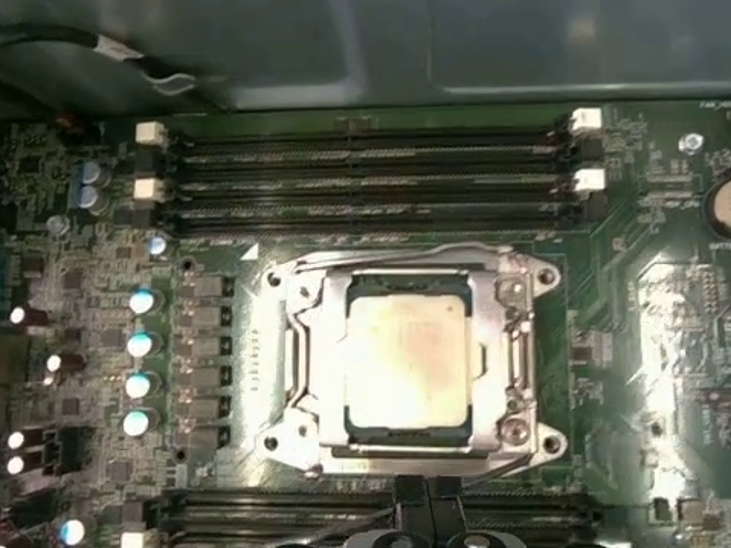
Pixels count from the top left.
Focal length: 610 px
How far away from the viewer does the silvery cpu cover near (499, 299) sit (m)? Depth: 0.200 m.
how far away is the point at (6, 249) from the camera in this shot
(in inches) Maybe 8.9 in.
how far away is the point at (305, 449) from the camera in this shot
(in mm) The depth is 204 mm.
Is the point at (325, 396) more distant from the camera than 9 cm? Yes
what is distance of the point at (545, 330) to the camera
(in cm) 20.3 cm.
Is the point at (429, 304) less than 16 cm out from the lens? No
